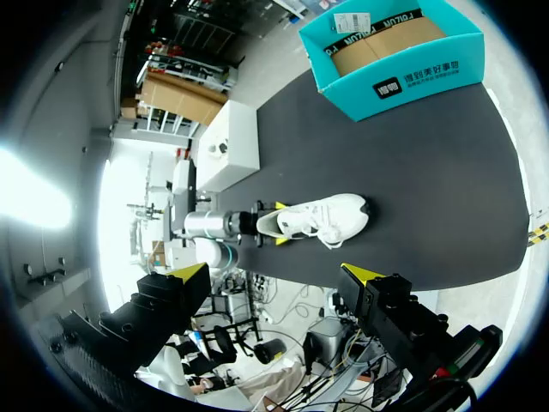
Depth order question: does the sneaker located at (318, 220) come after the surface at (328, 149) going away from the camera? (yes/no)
no

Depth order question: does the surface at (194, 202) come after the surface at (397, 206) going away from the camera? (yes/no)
yes

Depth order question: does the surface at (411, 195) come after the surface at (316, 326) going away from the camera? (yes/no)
no

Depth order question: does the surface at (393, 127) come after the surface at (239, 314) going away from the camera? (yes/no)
no

